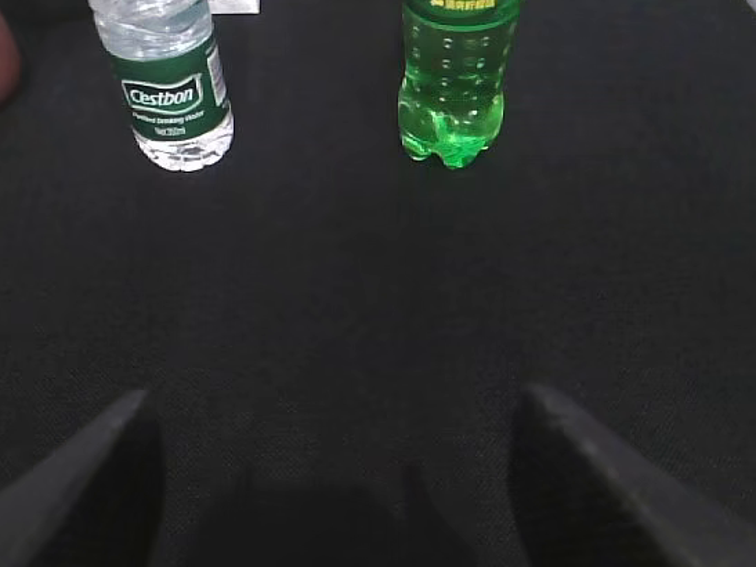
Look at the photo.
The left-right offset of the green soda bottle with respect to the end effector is 6.1 centimetres to the right.
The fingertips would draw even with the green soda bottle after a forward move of 24.5 centimetres.
